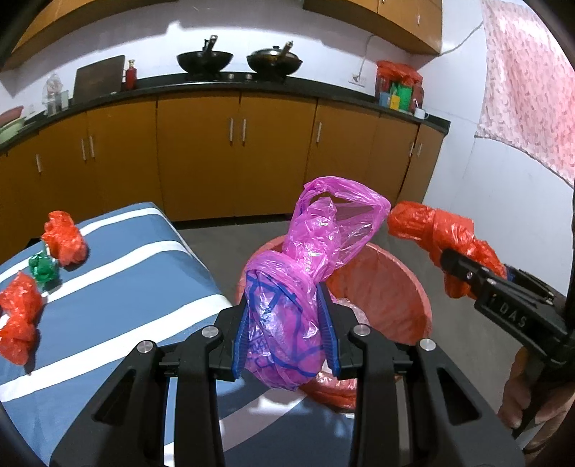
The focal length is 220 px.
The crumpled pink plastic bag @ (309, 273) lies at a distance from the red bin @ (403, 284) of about 0.283 meters.
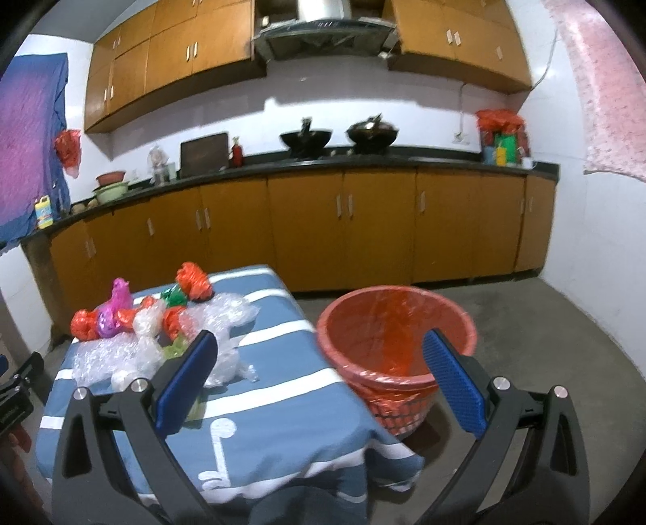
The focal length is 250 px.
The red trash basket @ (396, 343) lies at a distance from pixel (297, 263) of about 0.860 meters.
